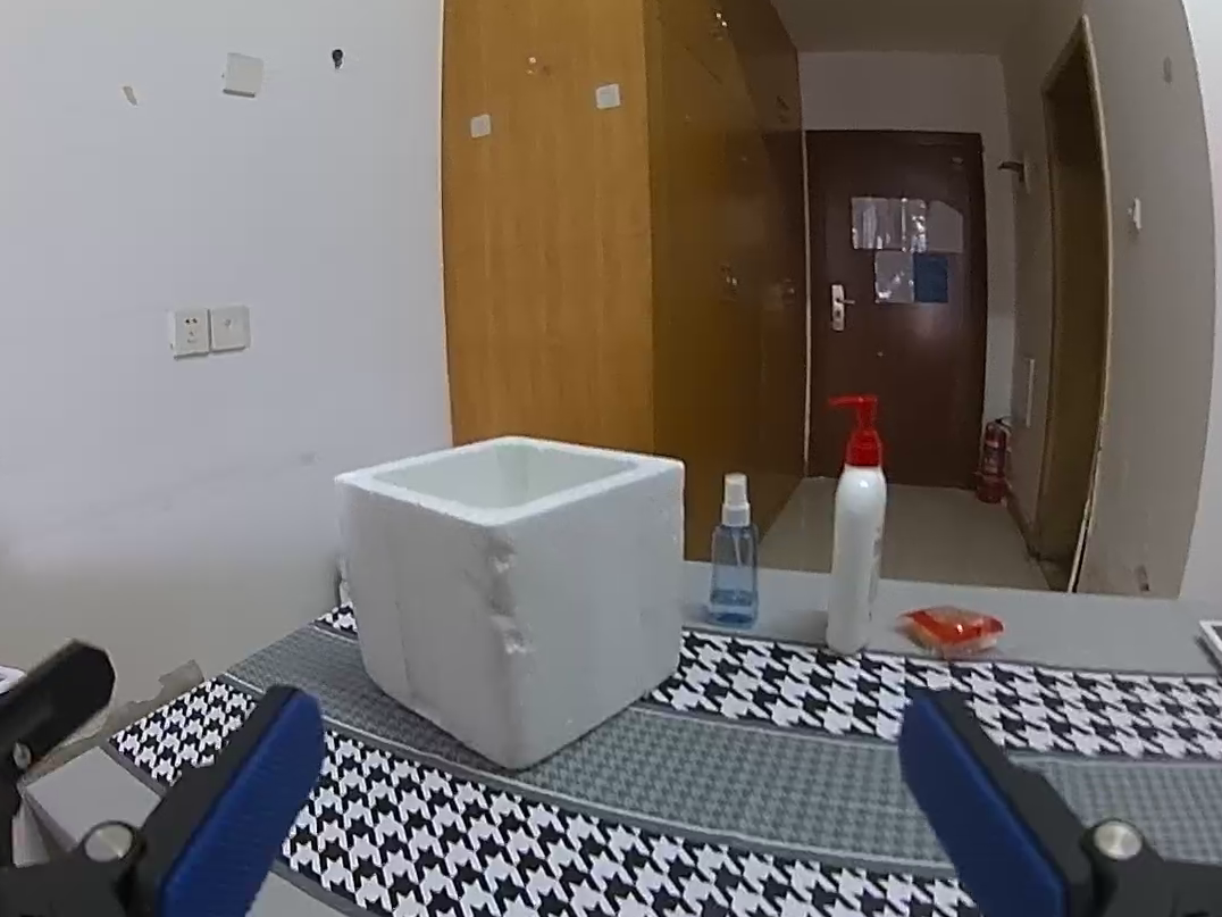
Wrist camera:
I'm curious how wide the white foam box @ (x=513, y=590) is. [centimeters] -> 23.4 cm.
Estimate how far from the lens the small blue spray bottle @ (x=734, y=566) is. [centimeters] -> 57.9 cm.
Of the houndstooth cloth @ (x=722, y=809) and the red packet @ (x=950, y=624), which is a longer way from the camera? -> The red packet.
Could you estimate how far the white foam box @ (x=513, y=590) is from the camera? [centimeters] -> 36.8 cm.
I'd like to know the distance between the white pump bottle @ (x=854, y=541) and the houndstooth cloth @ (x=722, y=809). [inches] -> 9.2 in.
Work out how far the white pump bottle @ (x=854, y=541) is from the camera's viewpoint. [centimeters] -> 50.0 cm.
